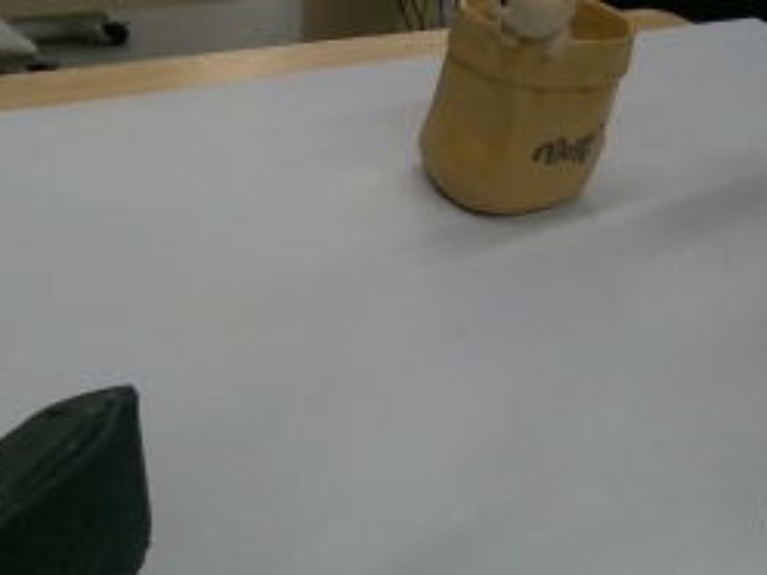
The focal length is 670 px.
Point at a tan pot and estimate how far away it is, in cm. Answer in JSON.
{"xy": [527, 106], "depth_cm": 27.2}
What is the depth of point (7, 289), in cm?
23.7
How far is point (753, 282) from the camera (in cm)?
29.3
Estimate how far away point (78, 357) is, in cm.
21.7
